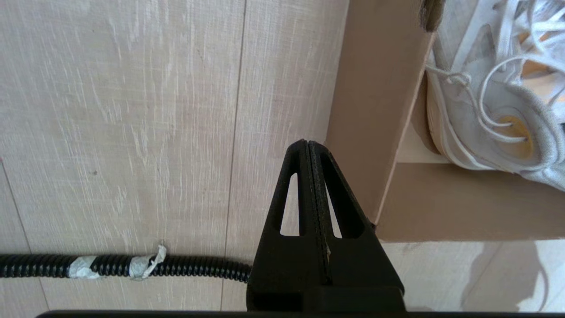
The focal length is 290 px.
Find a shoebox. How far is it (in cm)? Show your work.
Position in the image: (428, 200)
Endpoints: (346, 22), (487, 239)
Size in pixels = √((487 − 346)² + (239 − 22)²) = 259 px
Actual size ≈ 19.0 cm
Distance from the camera = focal length × actual size ÷ size in pixels = 290 × 19.0 ÷ 259 = 21.3 cm
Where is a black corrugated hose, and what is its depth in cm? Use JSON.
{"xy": [20, 265], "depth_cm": 28.4}
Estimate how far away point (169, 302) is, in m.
0.367
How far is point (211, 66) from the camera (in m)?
0.234
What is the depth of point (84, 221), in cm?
29.4
